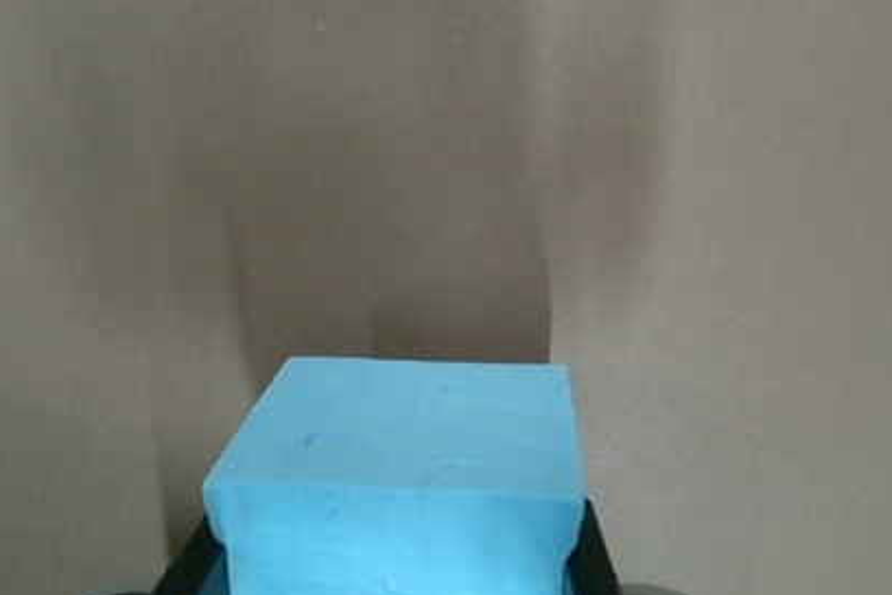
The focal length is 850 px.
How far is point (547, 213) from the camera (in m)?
0.19
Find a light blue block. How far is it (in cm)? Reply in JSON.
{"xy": [396, 502], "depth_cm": 13.2}
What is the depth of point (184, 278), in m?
0.20
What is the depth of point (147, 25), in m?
0.18
